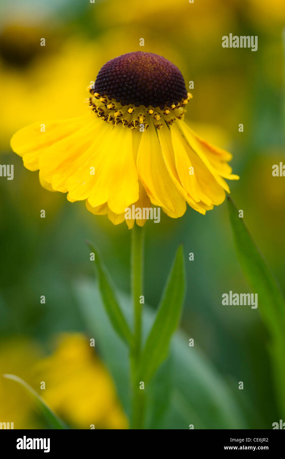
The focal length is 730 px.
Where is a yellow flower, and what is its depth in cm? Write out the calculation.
Location: (128, 145)
Opposite edges: (15, 134), (229, 158)
Size in pixels = sqrt((229 - 15)**2 + (158 - 134)**2) = 215 px
True size ~ 4.5 cm
Distance = focal length * true size / size in pixels = 730 * 4.5 / 215 = 15.3 cm
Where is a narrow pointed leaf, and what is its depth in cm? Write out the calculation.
Location: (164, 321)
Opposite edges: (145, 382), (181, 245)
Size in pixels = sqrt((181 - 145)**2 + (382 - 245)**2) = 142 px
True size ~ 3.1 cm
Distance = focal length * true size / size in pixels = 730 * 3.1 / 142 = 15.9 cm
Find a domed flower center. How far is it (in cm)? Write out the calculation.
Location: (139, 90)
Opposite edges: (89, 90), (189, 94)
Size in pixels = sqrt((189 - 89)**2 + (94 - 90)**2) = 100 px
True size ~ 2.1 cm
Distance = focal length * true size / size in pixels = 730 * 2.1 / 100 = 15.3 cm
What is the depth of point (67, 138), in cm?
15.4
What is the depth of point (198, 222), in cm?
26.9
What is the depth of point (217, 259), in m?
0.262
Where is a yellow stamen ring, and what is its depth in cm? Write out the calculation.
Location: (136, 113)
Opposite edges: (90, 108), (183, 116)
Size in pixels = sqrt((183 - 90)**2 + (116 - 108)**2) = 93 px
True size ~ 2.0 cm
Distance = focal length * true size / size in pixels = 730 * 2.0 / 93 = 15.7 cm
